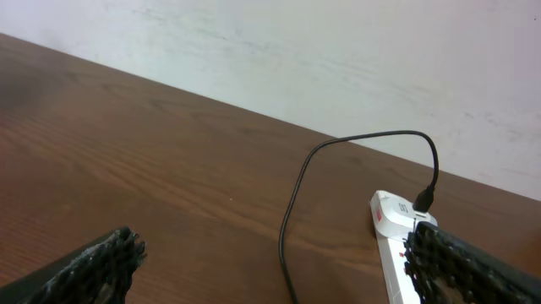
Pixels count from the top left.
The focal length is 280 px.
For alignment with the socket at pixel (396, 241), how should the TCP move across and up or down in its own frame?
right: 154 millimeters, then down: 165 millimeters
